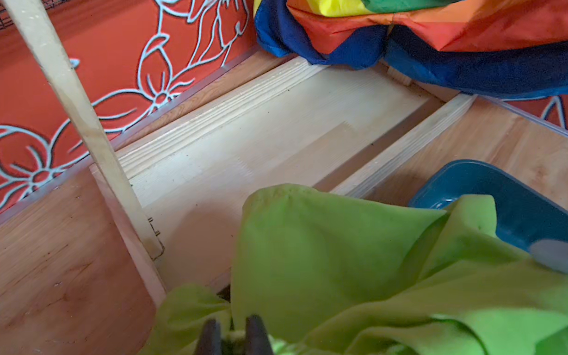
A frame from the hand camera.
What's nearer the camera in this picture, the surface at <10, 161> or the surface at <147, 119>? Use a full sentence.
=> Comparing the surface at <10, 161> with the surface at <147, 119>, the nearer to the camera is the surface at <10, 161>.
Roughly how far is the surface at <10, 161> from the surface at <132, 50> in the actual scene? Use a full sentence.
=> The segment joining the surface at <10, 161> and the surface at <132, 50> has a length of 22.9 centimetres.
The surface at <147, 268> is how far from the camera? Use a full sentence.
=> From the lens, the surface at <147, 268> is about 34.1 centimetres away.
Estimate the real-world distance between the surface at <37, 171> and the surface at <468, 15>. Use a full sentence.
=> The actual distance between the surface at <37, 171> and the surface at <468, 15> is close to 62.0 centimetres.
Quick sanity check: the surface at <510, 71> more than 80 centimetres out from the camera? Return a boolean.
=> False
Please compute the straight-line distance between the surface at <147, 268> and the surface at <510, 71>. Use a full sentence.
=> The straight-line distance between the surface at <147, 268> and the surface at <510, 71> is 51.0 centimetres.
